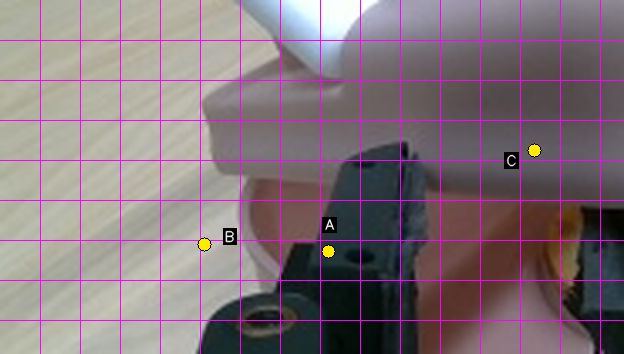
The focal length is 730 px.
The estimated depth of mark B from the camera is 34.3 cm.
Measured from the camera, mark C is 9.1 cm away.
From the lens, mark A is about 8.1 cm away.
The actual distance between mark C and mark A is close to 3.1 cm.
